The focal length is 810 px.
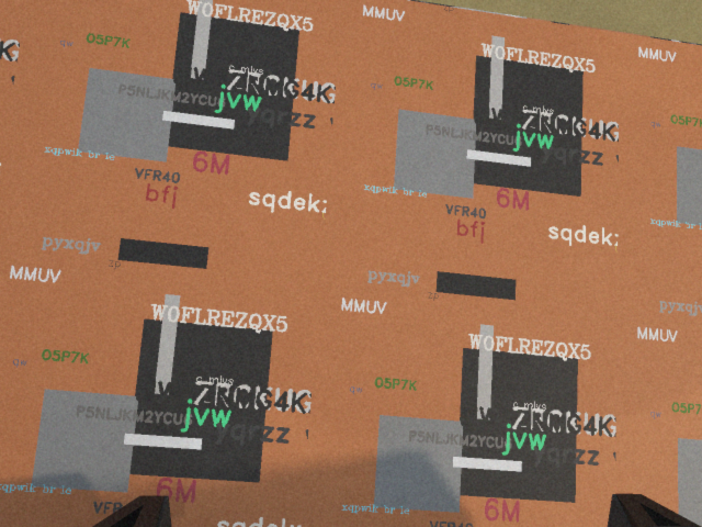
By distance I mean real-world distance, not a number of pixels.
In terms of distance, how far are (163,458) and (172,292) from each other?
35 millimetres

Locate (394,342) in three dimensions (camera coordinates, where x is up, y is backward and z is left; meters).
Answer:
(-0.018, -0.181, -0.010)

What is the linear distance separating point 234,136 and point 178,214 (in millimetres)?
22

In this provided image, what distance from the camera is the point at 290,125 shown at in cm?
18.5

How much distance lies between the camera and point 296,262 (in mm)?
180

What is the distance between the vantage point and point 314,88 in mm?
187

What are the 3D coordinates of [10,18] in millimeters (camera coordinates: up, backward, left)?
(54, -177, 76)

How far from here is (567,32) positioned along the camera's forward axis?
202 mm

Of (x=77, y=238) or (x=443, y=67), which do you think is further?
(x=443, y=67)

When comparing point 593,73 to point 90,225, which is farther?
point 593,73

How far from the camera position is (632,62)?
0.204 meters

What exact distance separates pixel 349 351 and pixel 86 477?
61mm

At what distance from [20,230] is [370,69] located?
0.087m

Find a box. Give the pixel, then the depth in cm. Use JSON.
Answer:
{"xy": [321, 267], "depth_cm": 18.1}

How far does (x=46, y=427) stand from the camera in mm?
164

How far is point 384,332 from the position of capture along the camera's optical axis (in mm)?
181

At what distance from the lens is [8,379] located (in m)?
0.164
